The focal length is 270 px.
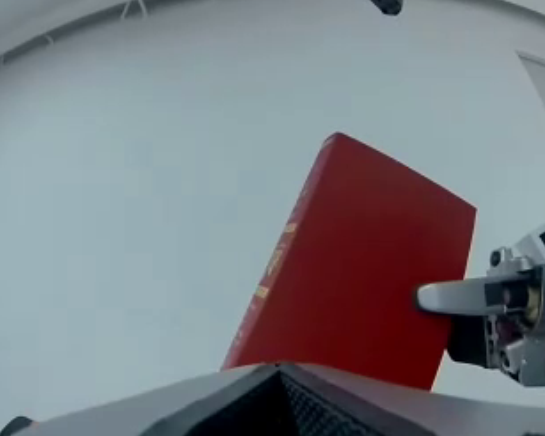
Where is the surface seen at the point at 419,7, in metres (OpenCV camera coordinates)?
(0.745, -1.073, 1.068)

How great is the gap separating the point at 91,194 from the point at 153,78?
557mm

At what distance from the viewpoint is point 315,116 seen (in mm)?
903

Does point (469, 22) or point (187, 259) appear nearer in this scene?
point (187, 259)

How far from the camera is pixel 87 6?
3.505 feet

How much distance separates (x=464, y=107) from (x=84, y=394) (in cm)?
172.1

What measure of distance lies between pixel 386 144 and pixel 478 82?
1.960ft

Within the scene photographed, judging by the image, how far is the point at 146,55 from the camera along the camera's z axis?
3.562 ft

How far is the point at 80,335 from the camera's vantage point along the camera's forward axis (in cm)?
74.8

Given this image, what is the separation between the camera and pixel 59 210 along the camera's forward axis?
2.937ft

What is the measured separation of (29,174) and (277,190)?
1133mm

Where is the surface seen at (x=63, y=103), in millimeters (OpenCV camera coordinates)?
(-1021, -571, 1063)

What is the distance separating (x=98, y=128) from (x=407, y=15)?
151.1 centimetres

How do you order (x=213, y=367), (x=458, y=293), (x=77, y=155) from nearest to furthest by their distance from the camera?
(x=458, y=293) → (x=213, y=367) → (x=77, y=155)

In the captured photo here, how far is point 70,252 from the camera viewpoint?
0.840 meters

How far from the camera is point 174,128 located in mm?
944

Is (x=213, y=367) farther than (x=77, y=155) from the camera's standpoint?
No

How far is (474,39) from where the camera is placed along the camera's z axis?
39.13 inches

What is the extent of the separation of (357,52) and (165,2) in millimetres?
1100

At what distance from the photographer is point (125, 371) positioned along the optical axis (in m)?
0.704

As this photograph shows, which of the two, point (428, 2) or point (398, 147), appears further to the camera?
point (428, 2)

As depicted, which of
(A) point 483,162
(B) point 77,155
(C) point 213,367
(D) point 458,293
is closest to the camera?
(D) point 458,293

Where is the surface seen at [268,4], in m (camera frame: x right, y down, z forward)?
(-0.015, -1.050, 1.121)
